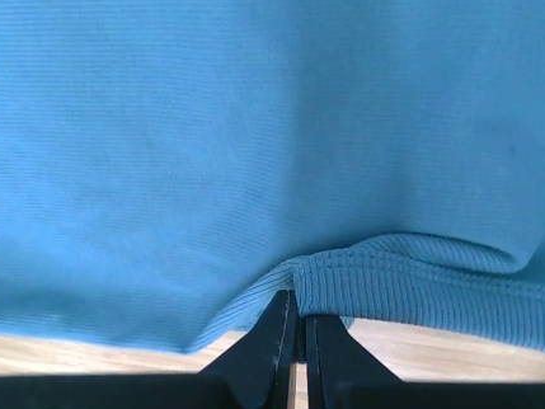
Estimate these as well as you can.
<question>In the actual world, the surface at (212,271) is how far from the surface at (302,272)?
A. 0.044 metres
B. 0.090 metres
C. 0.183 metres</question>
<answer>A</answer>
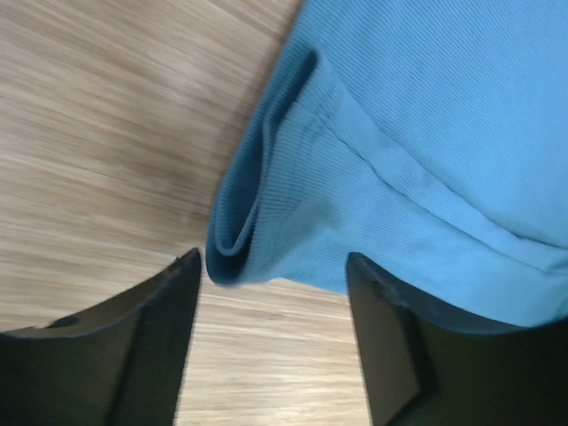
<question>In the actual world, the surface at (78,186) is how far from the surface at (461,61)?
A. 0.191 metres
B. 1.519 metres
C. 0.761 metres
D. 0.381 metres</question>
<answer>A</answer>
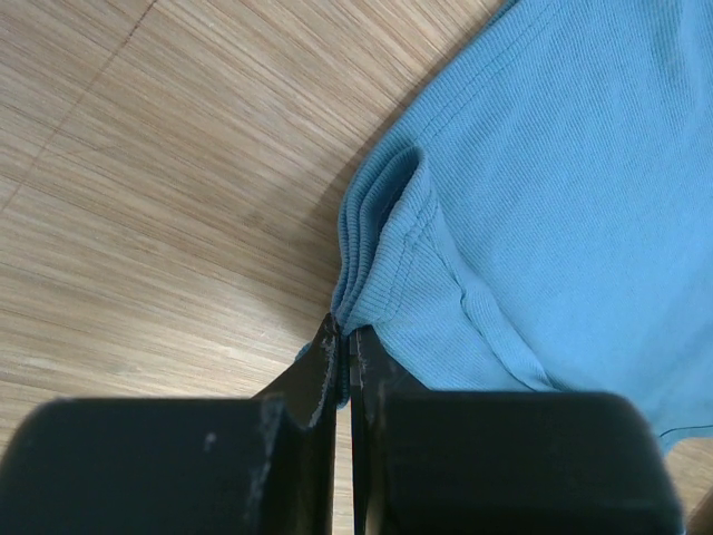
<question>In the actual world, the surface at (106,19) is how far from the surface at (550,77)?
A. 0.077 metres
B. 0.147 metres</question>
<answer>B</answer>
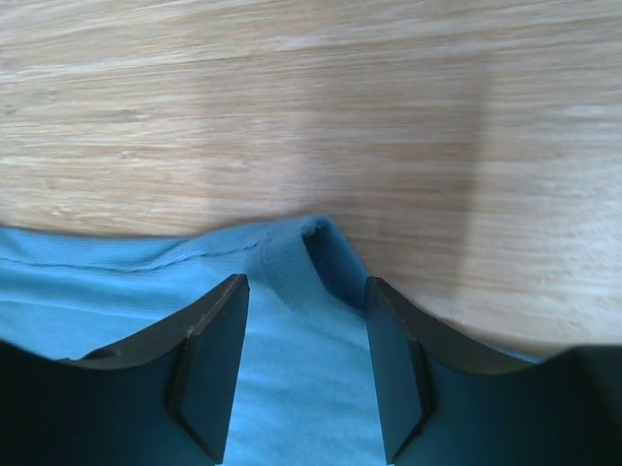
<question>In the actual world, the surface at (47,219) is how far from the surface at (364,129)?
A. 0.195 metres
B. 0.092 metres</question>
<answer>A</answer>
